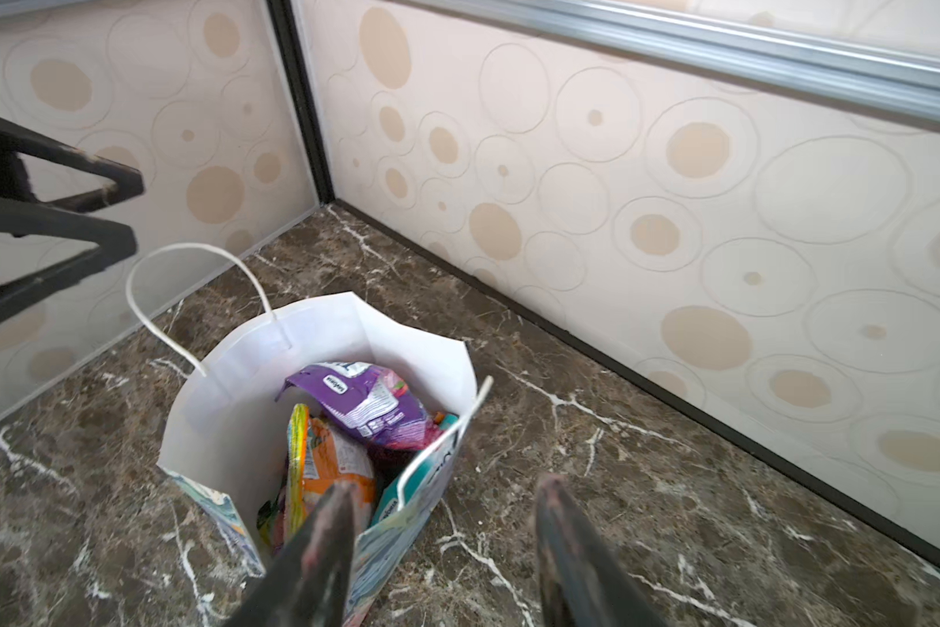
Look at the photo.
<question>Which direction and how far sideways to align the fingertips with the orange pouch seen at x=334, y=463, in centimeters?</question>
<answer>left: 9.4</answer>
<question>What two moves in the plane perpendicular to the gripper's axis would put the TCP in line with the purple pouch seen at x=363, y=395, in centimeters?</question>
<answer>left: 6.6, then down: 13.5</answer>
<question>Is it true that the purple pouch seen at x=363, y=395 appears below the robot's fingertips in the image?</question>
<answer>no</answer>
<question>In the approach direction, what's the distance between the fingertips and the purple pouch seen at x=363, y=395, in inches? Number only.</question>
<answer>7.1</answer>
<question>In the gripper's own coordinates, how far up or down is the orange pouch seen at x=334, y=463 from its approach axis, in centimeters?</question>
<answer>down: 19.3</answer>
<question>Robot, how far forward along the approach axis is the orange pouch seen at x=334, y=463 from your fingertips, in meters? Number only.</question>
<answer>0.168</answer>
